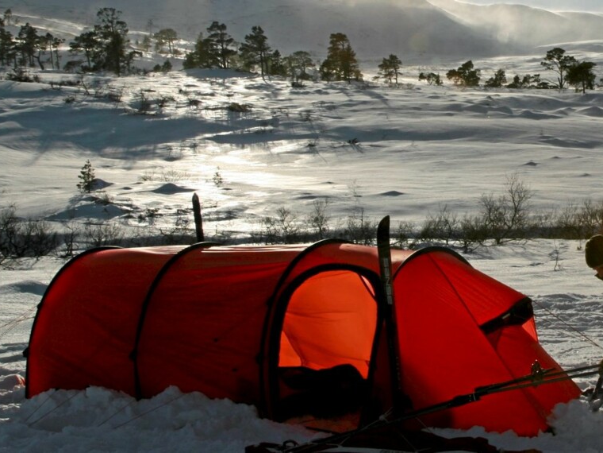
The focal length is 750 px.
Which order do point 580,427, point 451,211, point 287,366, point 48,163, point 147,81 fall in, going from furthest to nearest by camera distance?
point 147,81
point 48,163
point 451,211
point 287,366
point 580,427

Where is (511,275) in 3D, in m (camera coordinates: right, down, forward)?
(3.38, 0.79, 12.07)

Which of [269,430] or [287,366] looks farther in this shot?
[287,366]

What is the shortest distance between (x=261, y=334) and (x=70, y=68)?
5712 cm

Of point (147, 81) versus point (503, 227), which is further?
point (147, 81)

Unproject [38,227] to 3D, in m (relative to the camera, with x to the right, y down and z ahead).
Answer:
(-6.24, 0.03, 17.91)

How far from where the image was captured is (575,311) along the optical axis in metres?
9.08

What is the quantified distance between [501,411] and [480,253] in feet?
31.5

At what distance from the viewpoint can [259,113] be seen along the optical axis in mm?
39119

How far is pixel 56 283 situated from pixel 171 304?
1.26 metres

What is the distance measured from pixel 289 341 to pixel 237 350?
4.56ft

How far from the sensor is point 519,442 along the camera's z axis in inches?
203

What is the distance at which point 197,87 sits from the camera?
46.4 m

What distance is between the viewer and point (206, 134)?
35.3 m

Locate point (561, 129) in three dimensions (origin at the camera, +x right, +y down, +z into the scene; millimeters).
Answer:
(12581, -4706, 36275)

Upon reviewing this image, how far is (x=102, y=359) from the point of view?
6193mm

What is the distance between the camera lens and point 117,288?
6294mm

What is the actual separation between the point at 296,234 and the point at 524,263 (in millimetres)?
5867

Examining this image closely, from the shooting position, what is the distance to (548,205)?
22.2 m

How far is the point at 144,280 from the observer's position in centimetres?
624

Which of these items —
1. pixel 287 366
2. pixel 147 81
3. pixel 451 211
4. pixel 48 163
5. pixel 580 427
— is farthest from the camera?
pixel 147 81

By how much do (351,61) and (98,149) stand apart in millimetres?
27116
